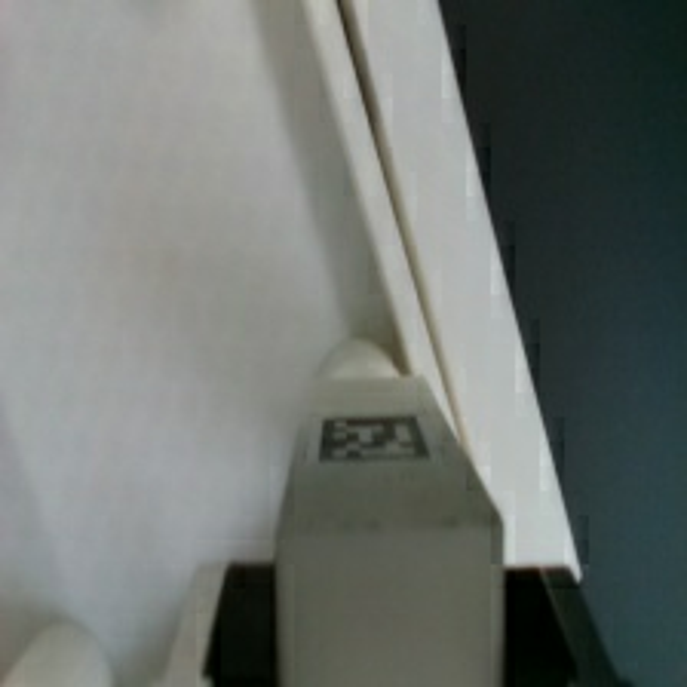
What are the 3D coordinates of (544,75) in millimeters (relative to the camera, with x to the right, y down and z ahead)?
(63, -47, 156)

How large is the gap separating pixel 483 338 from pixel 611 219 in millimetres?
59

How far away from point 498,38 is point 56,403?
0.506ft

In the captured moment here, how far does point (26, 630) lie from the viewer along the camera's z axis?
0.516 ft

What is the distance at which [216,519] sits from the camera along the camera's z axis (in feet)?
0.515

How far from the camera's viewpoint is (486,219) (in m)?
0.132

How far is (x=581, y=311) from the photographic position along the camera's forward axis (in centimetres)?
16.1

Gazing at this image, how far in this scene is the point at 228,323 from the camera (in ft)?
0.504

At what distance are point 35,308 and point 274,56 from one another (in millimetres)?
87

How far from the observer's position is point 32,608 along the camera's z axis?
157mm

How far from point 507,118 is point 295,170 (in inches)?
2.70

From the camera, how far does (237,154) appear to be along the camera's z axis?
151 millimetres

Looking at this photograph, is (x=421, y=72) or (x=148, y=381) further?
(x=148, y=381)

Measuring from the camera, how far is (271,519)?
15.7cm

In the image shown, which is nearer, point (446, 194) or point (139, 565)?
point (446, 194)

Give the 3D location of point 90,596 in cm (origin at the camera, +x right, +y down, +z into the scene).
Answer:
(-8.3, 4.7, 15.7)

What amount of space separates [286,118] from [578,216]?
0.096 m

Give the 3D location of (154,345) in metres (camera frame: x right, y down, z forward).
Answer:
(-0.061, 0.001, 0.153)

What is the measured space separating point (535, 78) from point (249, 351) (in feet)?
0.340

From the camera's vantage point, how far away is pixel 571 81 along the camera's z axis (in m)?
0.156

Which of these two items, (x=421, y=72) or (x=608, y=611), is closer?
(x=421, y=72)
